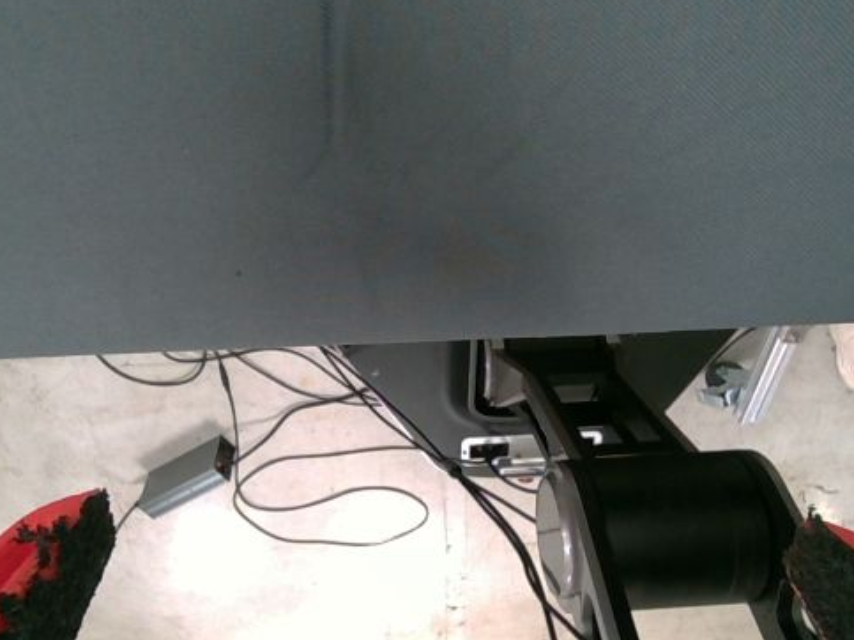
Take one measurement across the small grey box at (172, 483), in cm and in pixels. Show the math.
Actual size: about 23.8 cm
Opposite edges: (138, 502), (234, 452)
Size in pixels = sqrt((234 - 138)^2 + (502 - 452)^2) = 108 px
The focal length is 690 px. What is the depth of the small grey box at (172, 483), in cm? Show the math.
Distance from the camera = focal length * actual size / size in pixels = 690 * 23.8 / 108 = 152.1 cm
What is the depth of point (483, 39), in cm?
18.4
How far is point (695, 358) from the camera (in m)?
0.974
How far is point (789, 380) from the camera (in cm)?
145.3
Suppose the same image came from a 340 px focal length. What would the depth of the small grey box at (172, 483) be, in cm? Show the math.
Distance from the camera = focal length * actual size / size in pixels = 340 * 23.8 / 108 = 74.9 cm
